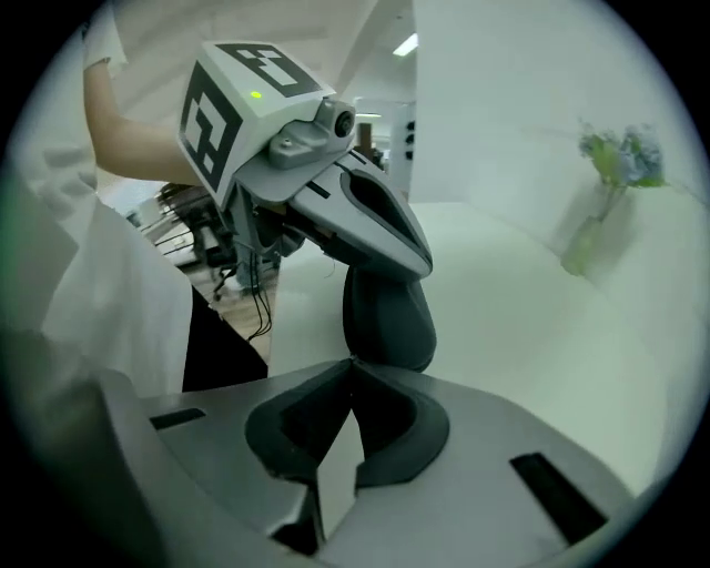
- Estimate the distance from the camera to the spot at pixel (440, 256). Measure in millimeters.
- 267mm
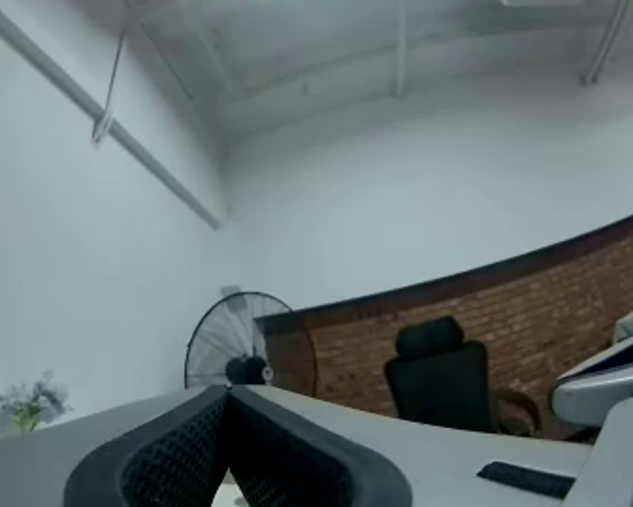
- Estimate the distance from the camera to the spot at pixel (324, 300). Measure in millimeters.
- 2149mm
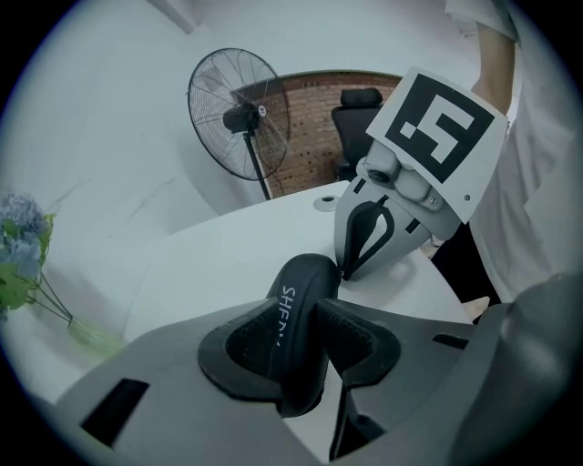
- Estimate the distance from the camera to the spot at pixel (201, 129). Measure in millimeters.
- 421mm
